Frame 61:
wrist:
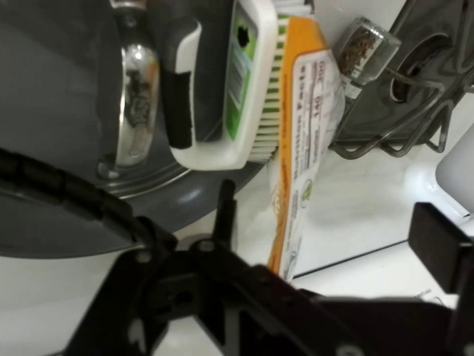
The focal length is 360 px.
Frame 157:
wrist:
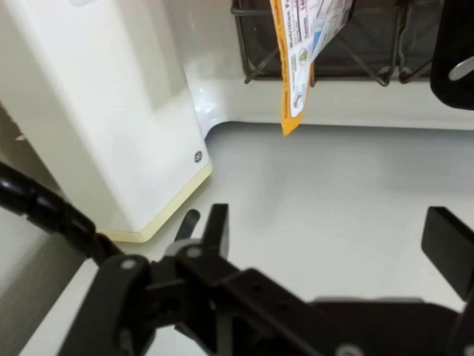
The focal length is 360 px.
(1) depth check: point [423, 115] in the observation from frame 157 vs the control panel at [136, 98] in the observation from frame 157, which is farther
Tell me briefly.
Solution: Point [423, 115] in the observation from frame 157.
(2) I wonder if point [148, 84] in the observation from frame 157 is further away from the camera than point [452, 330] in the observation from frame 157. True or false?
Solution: true
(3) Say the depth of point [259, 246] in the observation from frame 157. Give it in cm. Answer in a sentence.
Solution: It's about 43.9 cm away.
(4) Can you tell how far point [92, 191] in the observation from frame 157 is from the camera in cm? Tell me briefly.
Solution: Roughly 40.0 cm from the viewpoint.
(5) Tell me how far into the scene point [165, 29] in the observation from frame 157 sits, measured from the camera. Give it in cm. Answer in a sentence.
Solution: The depth is 39.5 cm.
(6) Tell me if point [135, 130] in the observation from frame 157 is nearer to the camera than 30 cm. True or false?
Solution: false
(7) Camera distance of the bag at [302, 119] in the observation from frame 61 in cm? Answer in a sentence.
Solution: I'd say 15.3 cm.
